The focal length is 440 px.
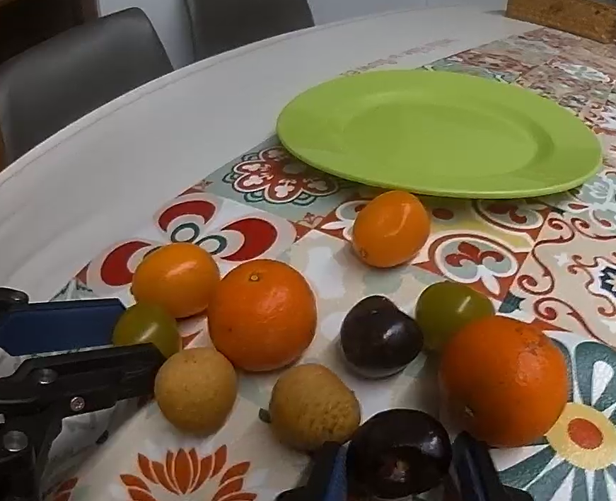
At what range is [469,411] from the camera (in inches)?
4.33

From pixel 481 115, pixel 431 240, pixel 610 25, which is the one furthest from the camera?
pixel 610 25

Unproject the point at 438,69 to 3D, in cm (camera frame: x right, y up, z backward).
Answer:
(13.3, 20.8, -44.6)

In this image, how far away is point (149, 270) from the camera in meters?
0.17

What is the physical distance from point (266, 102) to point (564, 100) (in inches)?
11.46

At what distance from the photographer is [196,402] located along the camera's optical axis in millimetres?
129

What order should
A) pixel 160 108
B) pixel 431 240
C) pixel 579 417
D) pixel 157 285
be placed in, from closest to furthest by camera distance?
pixel 579 417 → pixel 157 285 → pixel 431 240 → pixel 160 108

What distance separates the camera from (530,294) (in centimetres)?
17.1

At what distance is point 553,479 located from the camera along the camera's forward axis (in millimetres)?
106

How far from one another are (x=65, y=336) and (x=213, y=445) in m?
0.07

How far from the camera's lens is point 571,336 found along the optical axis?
150 mm

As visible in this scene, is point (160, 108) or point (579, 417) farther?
point (160, 108)

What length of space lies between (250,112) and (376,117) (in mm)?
117

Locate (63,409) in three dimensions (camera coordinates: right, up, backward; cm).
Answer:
(-7.2, -3.9, -10.4)

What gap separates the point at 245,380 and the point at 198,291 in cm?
4.0

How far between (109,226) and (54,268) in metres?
0.04

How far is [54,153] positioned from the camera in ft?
1.30

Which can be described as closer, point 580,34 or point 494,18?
point 580,34

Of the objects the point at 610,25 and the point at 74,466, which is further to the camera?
the point at 610,25

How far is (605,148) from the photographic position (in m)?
0.28

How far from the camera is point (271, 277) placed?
14.7 cm

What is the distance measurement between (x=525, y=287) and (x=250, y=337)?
0.12 metres

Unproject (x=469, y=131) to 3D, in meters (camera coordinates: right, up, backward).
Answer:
(0.111, 0.090, -0.292)
